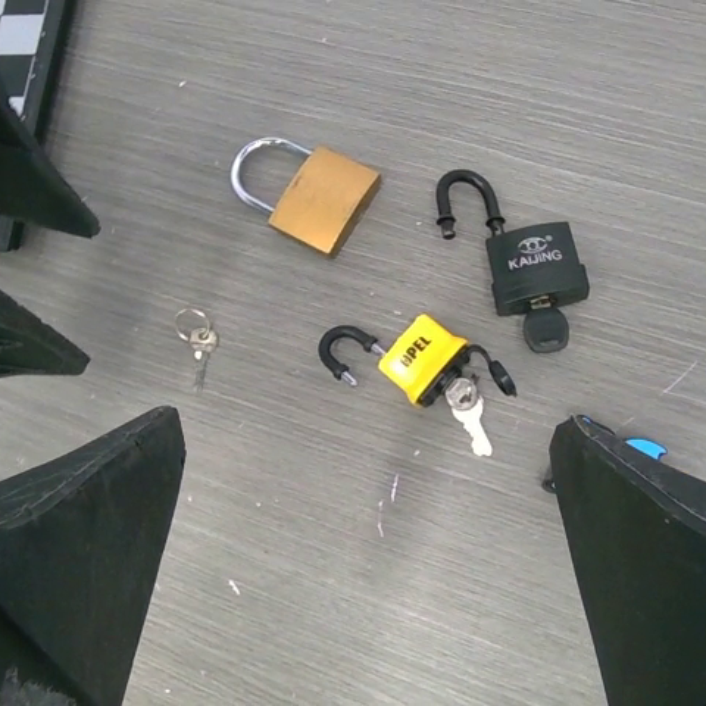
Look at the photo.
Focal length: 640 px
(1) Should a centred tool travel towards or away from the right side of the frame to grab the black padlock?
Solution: towards
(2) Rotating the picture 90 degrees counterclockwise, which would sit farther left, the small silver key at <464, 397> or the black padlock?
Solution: the black padlock
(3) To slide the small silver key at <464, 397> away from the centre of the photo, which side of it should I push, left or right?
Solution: left
